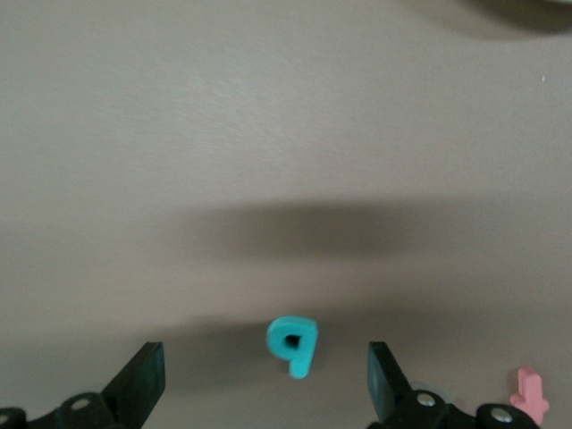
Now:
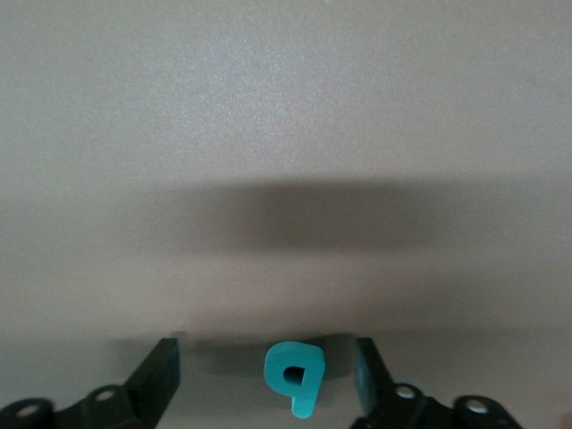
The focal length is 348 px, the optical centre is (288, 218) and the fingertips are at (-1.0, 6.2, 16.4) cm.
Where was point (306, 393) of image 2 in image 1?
[302, 356]
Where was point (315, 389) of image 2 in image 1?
[310, 352]
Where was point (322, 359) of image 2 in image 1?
[316, 327]
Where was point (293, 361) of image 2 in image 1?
[291, 331]
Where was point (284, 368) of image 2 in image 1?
[284, 337]
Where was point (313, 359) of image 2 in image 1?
[308, 328]
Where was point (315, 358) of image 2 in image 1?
[310, 327]
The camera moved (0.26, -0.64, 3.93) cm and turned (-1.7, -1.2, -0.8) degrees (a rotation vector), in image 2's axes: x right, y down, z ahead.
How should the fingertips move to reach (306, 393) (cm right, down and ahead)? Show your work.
In image 1: (302, 356)
Lens distortion: small
Without the rotation = (302, 356) rotated by (1.7, 1.2, 0.8) degrees = (307, 345)
Disparity in y = 345 - 393 = -48 px
Pixels from centre = 345 - 218 = 127 px
Depth = (focal length · move down - pixels from centre · move ahead) / disparity = (348 · (-0.64) - 127 · 3.93) / (-48) = (-222.72 - 499.11) / (-48) = -721.83 / (-48) = 15.0 cm
Right of the camera = (x - centre x) · depth / focal length = (306 - 288) · 15.0 / 348 = 0.8 cm
Down from the camera = (y - centre y) · depth / focal length = (393 - 218) · 15.0 / 348 = 7.5 cm
From the fingertips = (right, down, depth) - fingertips = (0.8, 7.5, 15.0) - (-1.0, 6.2, 16.4) = (1.8, 1.3, -1.4) cm
Would closing now pinch that exact spot? maybe
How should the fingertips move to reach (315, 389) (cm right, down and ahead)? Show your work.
In image 1: (310, 352)
Lens distortion: small
Without the rotation = (310, 352) rotated by (1.7, 1.2, 0.8) degrees = (315, 341)
Disparity in y = 341 - 389 = -48 px
Pixels from centre = 341 - 218 = 123 px
Depth = (focal length · move down - pixels from centre · move ahead) / disparity = (348 · (-0.64) - 123 · 3.93) / (-48) = (-222.72 - 483.39) / (-48) = -706.11 / (-48) = 14.7 cm
Right of the camera = (x - centre x) · depth / focal length = (315 - 288) · 14.7 / 348 = 1.1 cm
Down from the camera = (y - centre y) · depth / focal length = (389 - 218) · 14.7 / 348 = 7.2 cm
From the fingertips = (right, down, depth) - fingertips = (1.1, 7.2, 14.7) - (-1.0, 6.2, 16.4) = (2.1, 1.0, -1.7) cm
Would closing now pinch that exact spot? maybe
